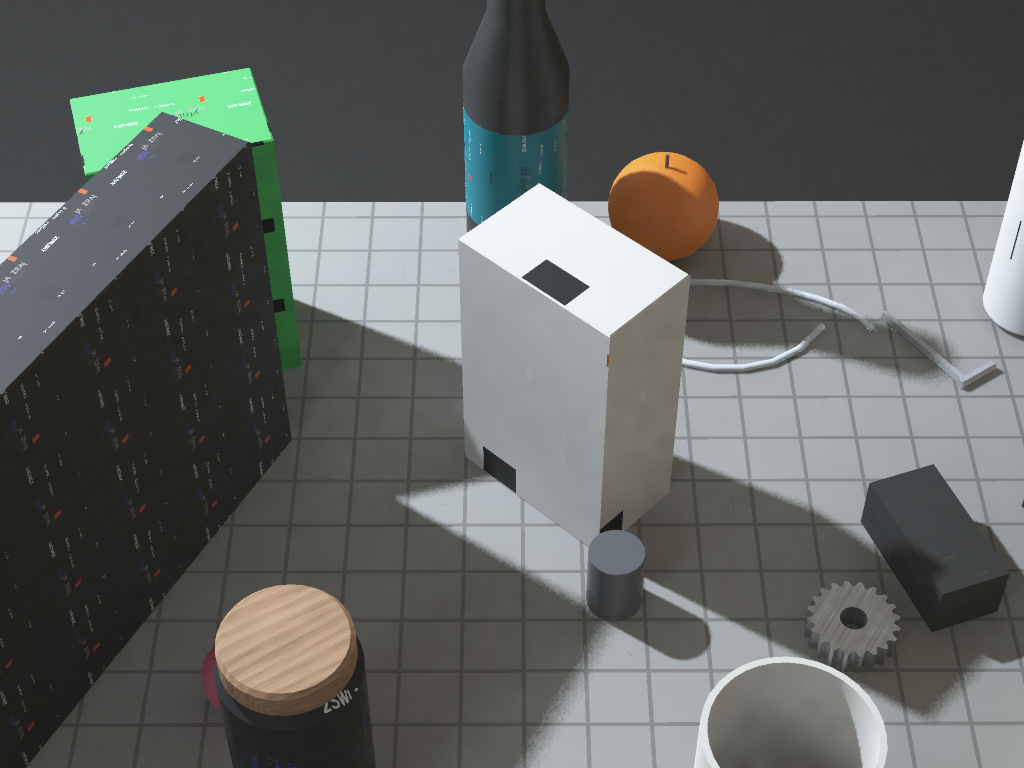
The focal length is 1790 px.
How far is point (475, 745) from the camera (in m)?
0.863
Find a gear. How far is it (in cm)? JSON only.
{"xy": [848, 640], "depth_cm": 88.8}
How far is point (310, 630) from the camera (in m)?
0.733
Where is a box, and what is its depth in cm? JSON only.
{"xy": [570, 362], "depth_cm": 86.1}
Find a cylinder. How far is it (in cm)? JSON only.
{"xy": [615, 575], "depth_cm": 88.5}
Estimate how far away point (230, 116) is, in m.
0.929
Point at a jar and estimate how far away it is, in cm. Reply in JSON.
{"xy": [293, 682], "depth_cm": 71.6}
